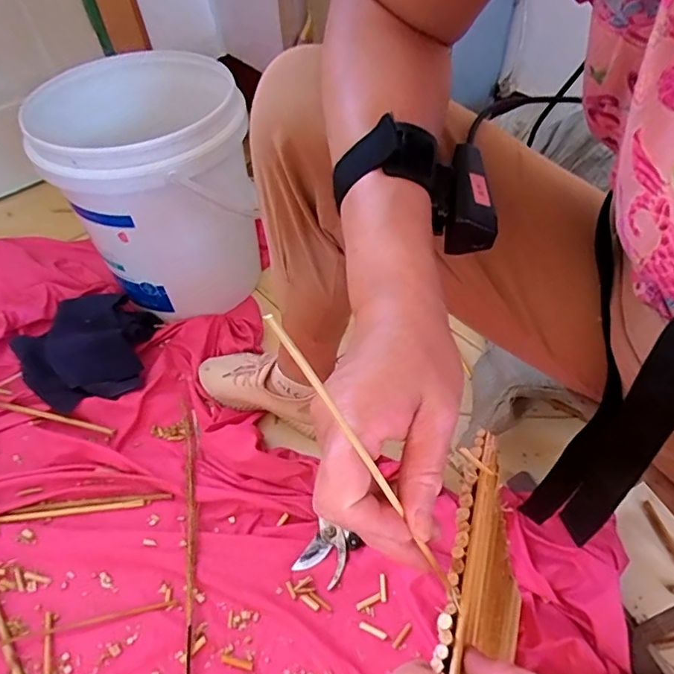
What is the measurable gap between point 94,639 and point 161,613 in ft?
0.249

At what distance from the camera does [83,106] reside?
72.1 cm

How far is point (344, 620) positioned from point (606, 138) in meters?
0.525

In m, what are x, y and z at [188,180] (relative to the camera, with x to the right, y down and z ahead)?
(-0.185, -0.194, 0.631)

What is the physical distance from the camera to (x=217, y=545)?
600 mm

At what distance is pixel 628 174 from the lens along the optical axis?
237 millimetres

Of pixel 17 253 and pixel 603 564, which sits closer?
pixel 603 564

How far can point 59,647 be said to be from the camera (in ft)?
1.775

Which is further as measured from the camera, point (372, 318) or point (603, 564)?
point (603, 564)

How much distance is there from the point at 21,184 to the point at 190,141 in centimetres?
66.0

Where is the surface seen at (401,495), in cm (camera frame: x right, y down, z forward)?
(2.9, 7.2, 22.3)

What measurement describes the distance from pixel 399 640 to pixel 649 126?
53.4cm

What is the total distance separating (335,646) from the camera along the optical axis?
0.532m

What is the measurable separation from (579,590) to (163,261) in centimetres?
66.6

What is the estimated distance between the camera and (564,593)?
53.8 cm

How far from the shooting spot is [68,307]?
0.792 m

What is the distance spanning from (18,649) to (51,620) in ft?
0.127

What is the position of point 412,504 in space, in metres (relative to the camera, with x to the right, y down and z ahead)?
(0.034, 0.075, 0.220)

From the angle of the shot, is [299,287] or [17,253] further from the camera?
[17,253]

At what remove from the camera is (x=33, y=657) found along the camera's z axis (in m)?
0.534

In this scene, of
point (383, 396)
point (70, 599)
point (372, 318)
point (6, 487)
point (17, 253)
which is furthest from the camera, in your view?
point (17, 253)

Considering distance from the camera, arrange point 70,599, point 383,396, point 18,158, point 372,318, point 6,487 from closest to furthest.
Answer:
1. point 383,396
2. point 372,318
3. point 70,599
4. point 6,487
5. point 18,158

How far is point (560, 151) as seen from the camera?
2.687 feet
